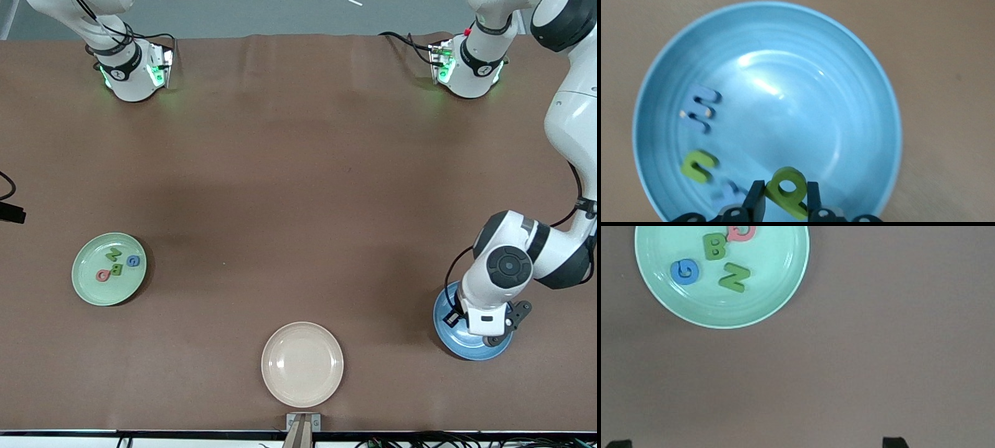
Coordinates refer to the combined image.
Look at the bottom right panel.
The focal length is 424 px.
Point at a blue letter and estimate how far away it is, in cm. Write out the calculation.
Pixel: (685, 270)
Opposite edges: (670, 271), (699, 271)
Span in pixels = 699 − 670 = 29 px
True span ≈ 3.5 cm
Depth = focal length × true span / span in pixels = 424 × 3.5 / 29 = 51.2 cm
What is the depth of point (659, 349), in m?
0.536
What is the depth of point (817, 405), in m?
0.575
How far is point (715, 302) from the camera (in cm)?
51.7
